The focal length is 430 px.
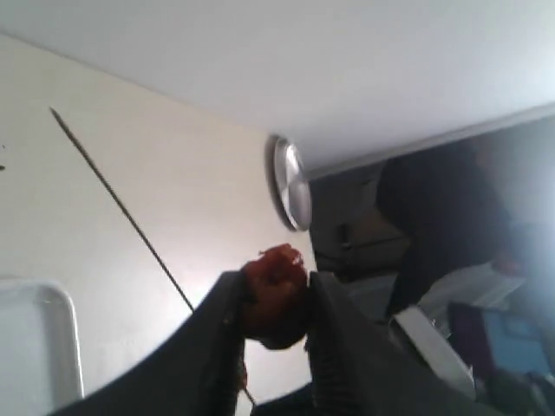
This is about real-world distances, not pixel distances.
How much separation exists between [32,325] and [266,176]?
1.780 feet

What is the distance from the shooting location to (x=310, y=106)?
746 millimetres

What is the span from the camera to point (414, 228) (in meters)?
1.587

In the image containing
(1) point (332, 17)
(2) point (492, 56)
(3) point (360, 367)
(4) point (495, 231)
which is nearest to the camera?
(3) point (360, 367)

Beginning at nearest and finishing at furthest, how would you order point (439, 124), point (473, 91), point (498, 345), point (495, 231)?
1. point (473, 91)
2. point (439, 124)
3. point (495, 231)
4. point (498, 345)

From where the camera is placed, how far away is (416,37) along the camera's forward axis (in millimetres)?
559

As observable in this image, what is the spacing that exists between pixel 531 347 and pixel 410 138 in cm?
106.9

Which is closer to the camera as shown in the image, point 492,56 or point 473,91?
point 492,56

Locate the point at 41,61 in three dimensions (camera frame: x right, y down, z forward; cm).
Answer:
(-20.4, -11.0, 37.4)

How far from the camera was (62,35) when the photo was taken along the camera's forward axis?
1.202 feet

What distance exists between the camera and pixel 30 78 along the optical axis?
0.359 meters

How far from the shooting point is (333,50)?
1.751 ft

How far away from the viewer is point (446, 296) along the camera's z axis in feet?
6.878

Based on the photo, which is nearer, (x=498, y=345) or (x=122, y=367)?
(x=122, y=367)

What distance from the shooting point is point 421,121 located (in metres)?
1.109

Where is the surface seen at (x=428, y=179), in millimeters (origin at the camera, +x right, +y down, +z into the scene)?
(557, -31, 1564)

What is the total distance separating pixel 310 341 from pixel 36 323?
0.879 ft

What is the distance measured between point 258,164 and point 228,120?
0.115m

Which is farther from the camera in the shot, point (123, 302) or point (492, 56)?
point (492, 56)

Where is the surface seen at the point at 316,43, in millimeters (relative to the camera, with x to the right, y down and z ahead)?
(47, -170, 502)

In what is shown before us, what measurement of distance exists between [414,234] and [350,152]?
18.56 inches

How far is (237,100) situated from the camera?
62.7 cm

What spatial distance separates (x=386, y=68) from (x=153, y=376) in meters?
0.646
